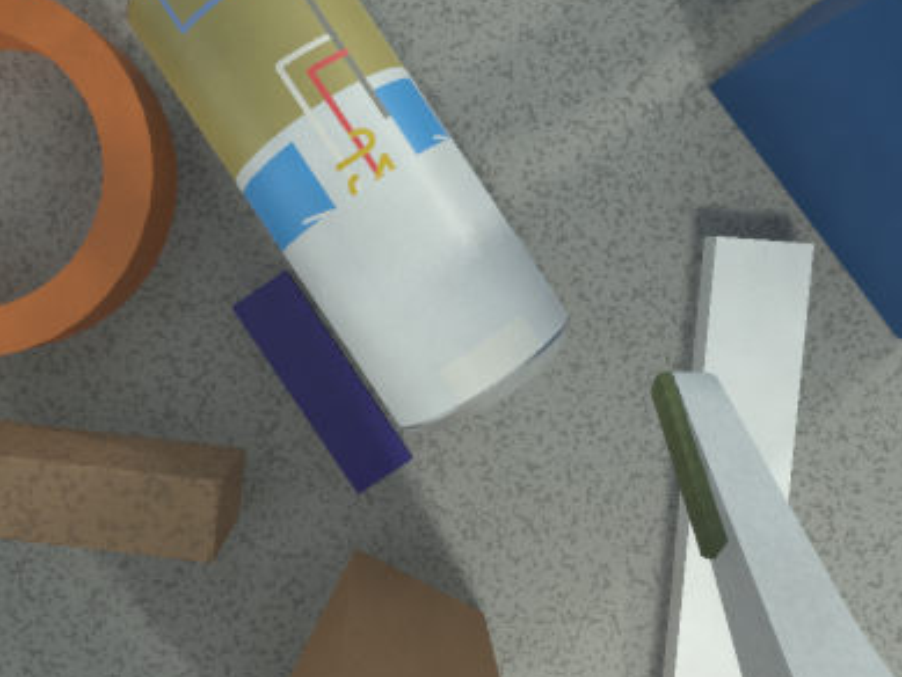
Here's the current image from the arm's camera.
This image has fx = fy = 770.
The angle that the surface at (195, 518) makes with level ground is 0 degrees.
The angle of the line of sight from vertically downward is 7 degrees.
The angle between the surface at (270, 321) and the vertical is 90 degrees.
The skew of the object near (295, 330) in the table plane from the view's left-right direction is 56 degrees.
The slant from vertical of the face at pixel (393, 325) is 63 degrees.
